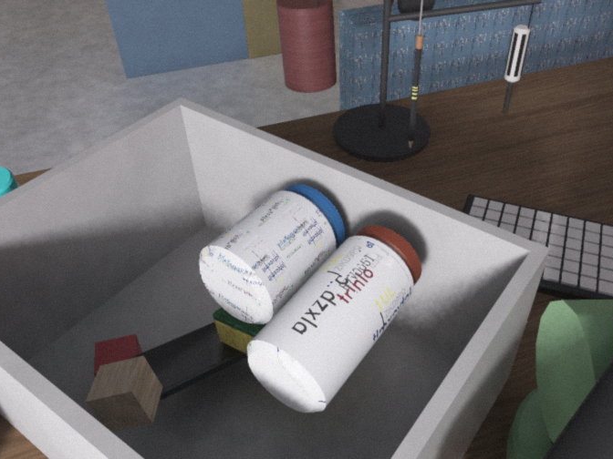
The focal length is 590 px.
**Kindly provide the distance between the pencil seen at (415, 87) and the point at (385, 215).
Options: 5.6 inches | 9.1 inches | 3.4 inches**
9.1 inches

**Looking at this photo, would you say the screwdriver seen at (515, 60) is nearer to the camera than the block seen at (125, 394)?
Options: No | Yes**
No

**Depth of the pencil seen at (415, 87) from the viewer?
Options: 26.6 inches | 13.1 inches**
26.6 inches

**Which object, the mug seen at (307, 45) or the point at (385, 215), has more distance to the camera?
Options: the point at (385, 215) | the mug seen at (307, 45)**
the mug seen at (307, 45)

